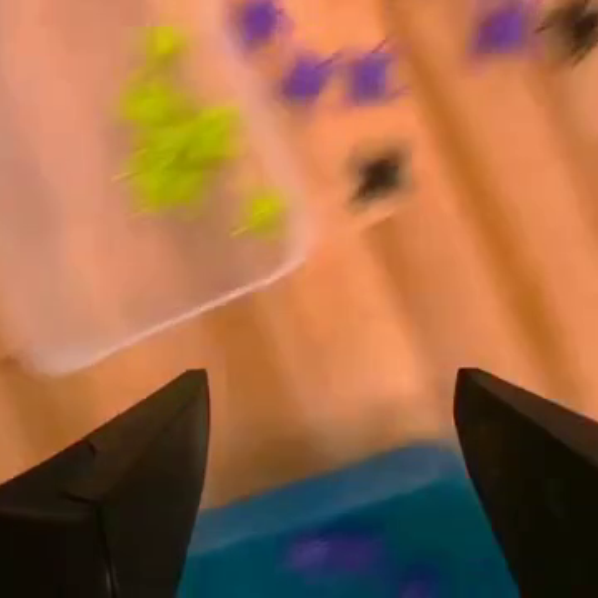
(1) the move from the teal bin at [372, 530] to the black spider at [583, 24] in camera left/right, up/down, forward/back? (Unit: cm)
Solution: Right: 7.8 cm, up: 21.9 cm, back: 4.0 cm.
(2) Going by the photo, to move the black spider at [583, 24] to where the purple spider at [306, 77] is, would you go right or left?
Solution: Left.
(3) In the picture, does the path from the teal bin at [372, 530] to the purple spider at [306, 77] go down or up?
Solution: Up.
